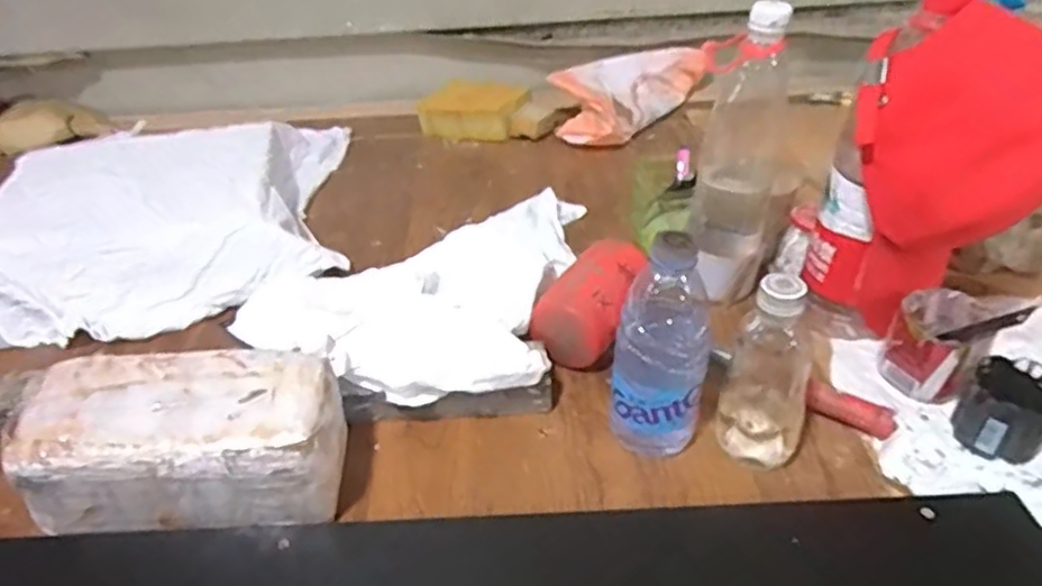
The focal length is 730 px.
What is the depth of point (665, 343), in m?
0.54
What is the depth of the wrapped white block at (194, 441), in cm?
57.2
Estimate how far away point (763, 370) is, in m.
0.53
